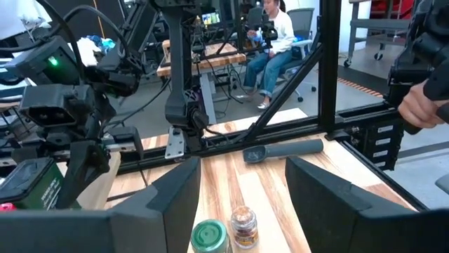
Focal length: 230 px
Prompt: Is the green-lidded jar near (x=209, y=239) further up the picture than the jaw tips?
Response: No.

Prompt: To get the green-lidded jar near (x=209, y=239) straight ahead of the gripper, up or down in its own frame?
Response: Down.

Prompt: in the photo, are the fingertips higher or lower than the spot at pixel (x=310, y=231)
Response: Higher.

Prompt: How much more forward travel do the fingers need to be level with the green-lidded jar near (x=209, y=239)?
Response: Roughly 112 millimetres.

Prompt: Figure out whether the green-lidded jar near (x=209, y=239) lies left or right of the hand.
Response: Left.

